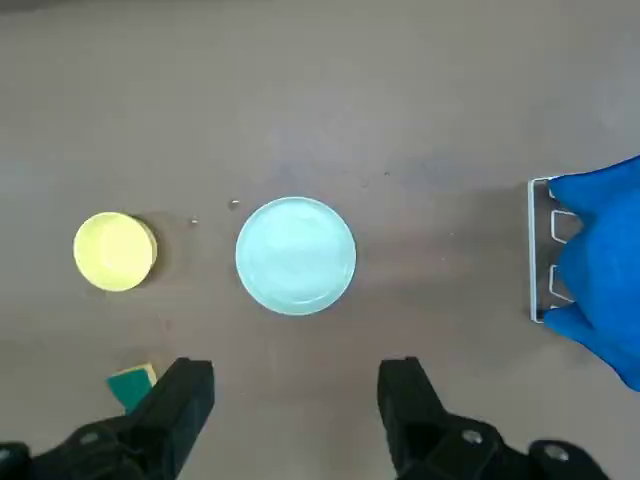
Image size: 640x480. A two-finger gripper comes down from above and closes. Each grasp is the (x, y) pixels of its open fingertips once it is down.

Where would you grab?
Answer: [[73, 259], [114, 256]]

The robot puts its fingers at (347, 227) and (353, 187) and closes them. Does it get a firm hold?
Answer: No

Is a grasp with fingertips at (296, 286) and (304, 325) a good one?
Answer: Yes

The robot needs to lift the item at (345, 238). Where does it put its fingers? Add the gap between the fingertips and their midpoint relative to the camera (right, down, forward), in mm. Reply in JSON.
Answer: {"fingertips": [[280, 321], [284, 285]], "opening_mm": 60, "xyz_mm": [-65, 95, 619]}

